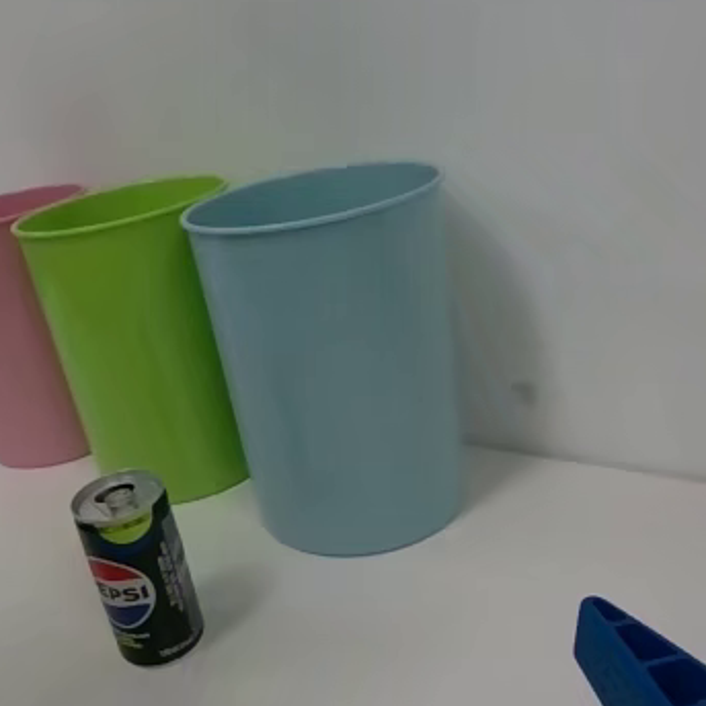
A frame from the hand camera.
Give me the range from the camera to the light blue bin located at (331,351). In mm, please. The light blue bin located at (331,351) sits about 470 mm away.
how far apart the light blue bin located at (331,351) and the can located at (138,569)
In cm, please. About 16.3 cm.
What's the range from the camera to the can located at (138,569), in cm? About 43.4 cm.
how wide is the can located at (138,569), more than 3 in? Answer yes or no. no
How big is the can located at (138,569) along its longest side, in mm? Roughly 114 mm.
